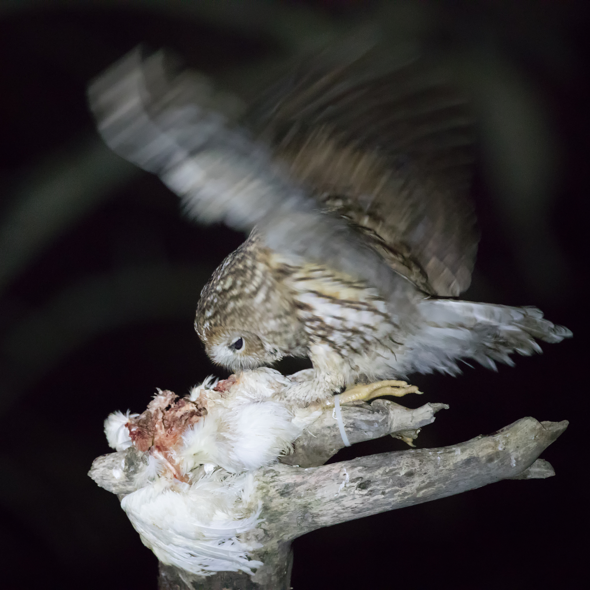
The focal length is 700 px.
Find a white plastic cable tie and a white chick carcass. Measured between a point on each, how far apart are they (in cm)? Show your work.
White plastic cable tie: at (340, 420), depth ≈ 55.4 cm
White chick carcass: at (205, 466), depth ≈ 54.9 cm
Difference across the image ≈ 11.2 cm
Depth difference = 55.4 − 54.9 = 0.5 cm
Total distance = √(difference across the image² + depth difference²) = √(11.2² + 0.5²) = 11.2 cm
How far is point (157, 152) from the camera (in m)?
0.437
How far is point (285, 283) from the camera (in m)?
0.559
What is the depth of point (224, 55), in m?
0.551
